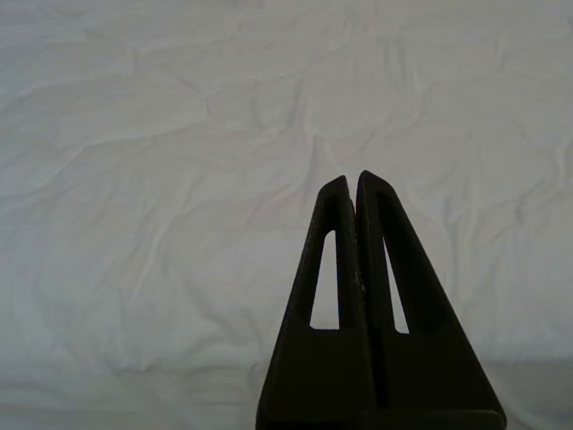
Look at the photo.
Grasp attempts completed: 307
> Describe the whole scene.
A black two-fingered gripper points into the view from the bottom, with its fingers close together and an opening in each one. Behind it, wrinkled white fabric fills most of the view. The lighting is rather dim, and no other objects are clearly visible.
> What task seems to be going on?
No clear task is visible, though it may involve handling the wrinkled white fabric.
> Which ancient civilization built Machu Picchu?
Machu Picchu was built by the Inca.
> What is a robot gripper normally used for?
Grasping and moving objects.
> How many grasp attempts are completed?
307 grasp attempts have been completed.
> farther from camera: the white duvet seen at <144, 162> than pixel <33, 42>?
No.
